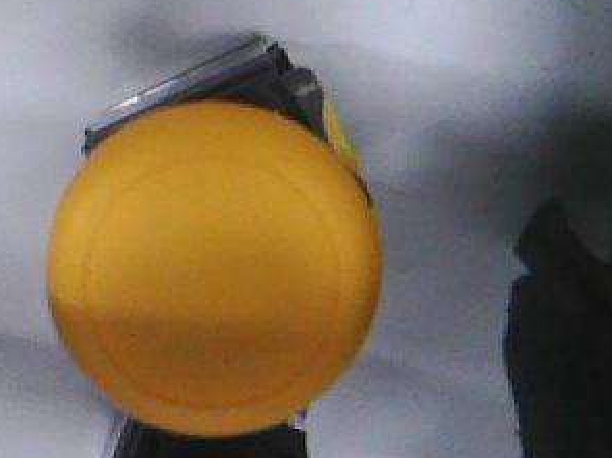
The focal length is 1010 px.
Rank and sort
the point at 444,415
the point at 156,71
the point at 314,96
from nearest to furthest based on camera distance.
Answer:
the point at 314,96
the point at 156,71
the point at 444,415

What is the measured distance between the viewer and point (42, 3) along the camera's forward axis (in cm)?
17.9

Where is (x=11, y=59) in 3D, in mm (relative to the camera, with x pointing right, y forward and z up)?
(-54, 181, 31)

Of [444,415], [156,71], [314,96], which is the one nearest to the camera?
[314,96]

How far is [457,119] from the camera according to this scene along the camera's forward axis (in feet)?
0.622

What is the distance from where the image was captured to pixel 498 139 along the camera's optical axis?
19.1 cm

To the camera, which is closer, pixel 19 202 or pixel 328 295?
pixel 328 295

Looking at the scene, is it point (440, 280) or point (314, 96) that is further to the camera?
point (440, 280)

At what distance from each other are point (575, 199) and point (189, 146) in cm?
10.3

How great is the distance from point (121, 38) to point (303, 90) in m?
0.049

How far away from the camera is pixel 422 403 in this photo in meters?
0.204

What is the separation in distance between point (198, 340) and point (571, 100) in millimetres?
101

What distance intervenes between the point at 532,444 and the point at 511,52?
3.37 inches

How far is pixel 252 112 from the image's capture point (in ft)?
0.379

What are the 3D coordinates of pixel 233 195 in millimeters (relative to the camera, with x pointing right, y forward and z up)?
(-8, 113, 4)

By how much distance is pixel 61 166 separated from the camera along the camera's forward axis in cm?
18.7

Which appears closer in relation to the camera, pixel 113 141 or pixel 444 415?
pixel 113 141

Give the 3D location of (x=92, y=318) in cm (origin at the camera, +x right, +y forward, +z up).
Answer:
(-2.4, 11.7, -1.0)

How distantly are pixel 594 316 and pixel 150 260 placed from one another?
4.7cm

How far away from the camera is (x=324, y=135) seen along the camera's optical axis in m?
0.151

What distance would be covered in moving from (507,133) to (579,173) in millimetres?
15

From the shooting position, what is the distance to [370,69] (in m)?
0.186

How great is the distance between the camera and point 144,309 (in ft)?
0.381
